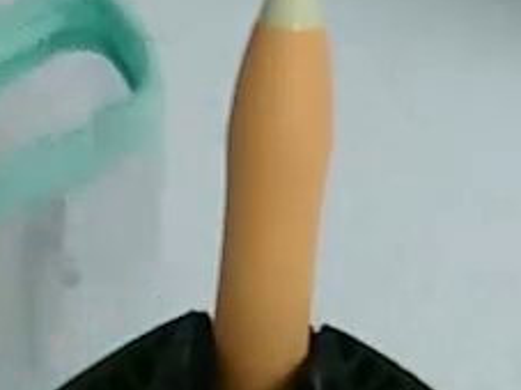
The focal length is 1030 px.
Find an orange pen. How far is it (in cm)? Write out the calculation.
Position in the image: (276, 237)
Edge pixels: (217, 352), (304, 358)
Span in pixels = sqrt((304 - 217)**2 + (358 - 352)**2) = 87 px
Physical span ~ 1.1 cm
Distance = focal length * physical span / span in pixels = 1030 * 1.1 / 87 = 13.0 cm
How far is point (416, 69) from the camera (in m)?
0.398
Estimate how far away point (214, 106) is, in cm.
38.1
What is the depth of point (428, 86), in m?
0.397
